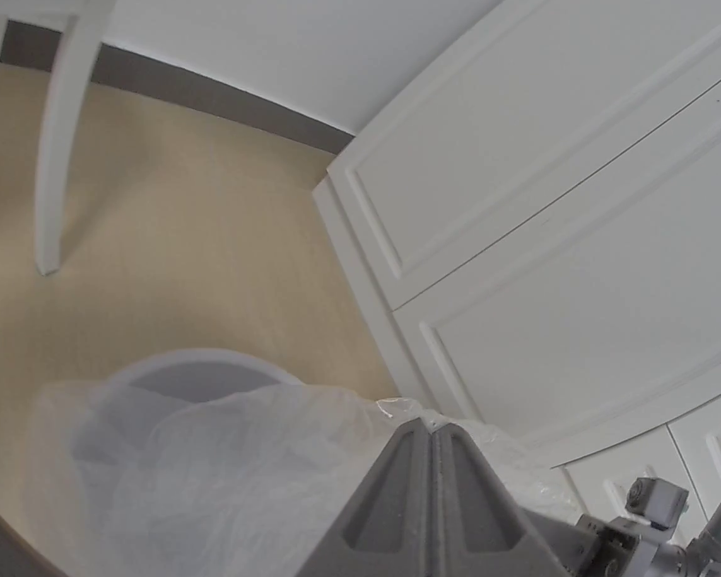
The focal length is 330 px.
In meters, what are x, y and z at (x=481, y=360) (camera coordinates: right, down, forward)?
(0.212, 0.132, 0.549)

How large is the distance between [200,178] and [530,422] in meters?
0.774

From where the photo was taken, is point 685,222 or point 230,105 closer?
point 685,222

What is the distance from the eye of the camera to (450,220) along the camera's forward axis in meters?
0.574

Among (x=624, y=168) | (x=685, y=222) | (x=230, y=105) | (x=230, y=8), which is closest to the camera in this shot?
(x=685, y=222)

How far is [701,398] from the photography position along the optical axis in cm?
30.5

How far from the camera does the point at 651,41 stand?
29.5cm

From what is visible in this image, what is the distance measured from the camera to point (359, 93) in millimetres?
833

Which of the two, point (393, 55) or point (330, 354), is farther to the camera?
point (393, 55)

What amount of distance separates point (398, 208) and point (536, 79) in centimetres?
36.5

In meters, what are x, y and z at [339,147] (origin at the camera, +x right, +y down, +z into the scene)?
(-0.078, -0.454, 1.007)

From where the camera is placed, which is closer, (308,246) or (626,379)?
(626,379)

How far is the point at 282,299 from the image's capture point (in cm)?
62.3

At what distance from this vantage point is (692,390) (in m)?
0.315

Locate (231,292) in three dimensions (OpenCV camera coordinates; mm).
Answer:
(-221, 10, 555)

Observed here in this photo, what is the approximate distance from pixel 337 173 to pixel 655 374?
2.512 feet

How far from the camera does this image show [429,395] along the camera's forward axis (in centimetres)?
63.4

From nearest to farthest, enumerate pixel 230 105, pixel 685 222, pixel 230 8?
pixel 685 222, pixel 230 8, pixel 230 105

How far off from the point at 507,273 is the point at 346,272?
38.8cm

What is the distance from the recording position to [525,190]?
47.5 centimetres

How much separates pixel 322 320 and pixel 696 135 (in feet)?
2.404

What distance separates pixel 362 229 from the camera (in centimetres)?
71.7

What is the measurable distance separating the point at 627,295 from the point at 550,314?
0.415 feet
